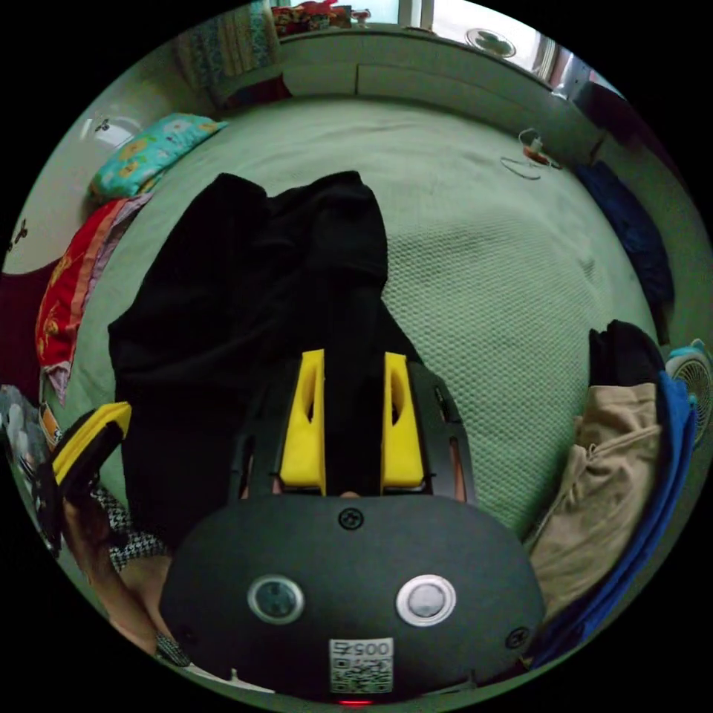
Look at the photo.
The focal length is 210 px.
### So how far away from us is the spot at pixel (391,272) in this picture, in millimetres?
Approximately 238 millimeters

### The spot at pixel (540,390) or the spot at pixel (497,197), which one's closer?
The spot at pixel (540,390)

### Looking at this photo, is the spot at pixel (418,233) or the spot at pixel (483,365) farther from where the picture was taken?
The spot at pixel (418,233)

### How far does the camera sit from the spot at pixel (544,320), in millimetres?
Approximately 223 millimeters

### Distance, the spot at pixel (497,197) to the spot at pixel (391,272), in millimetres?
Approximately 340 millimeters

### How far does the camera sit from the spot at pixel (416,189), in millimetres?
Approximately 280 millimeters

